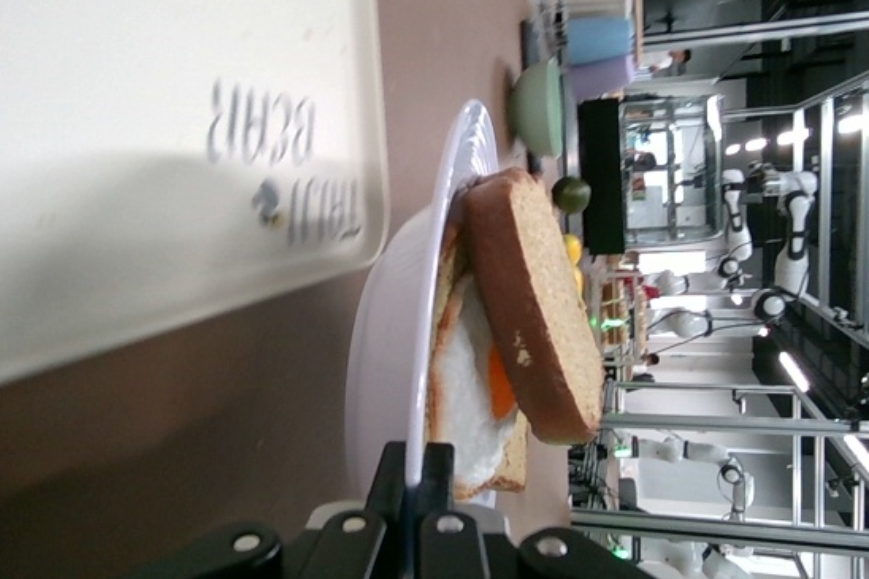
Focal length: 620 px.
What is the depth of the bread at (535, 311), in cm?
22.1
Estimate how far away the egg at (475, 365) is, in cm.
21.1
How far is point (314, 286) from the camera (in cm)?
30.4
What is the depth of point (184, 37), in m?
0.216
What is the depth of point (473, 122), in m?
0.232
